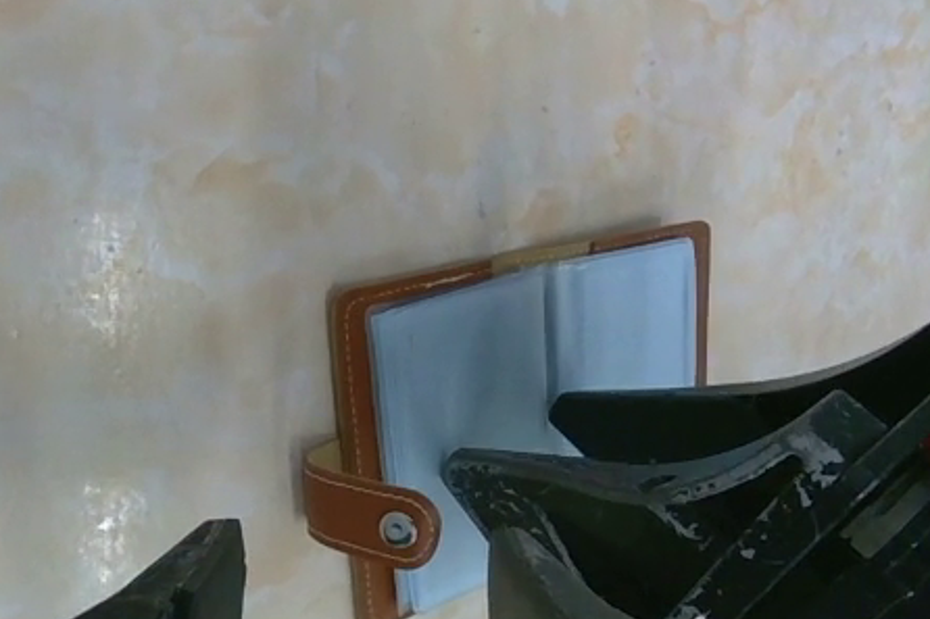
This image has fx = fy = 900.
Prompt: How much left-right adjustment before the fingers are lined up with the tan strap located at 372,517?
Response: Right by 0.3cm

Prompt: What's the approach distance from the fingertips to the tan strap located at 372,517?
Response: 5.2cm

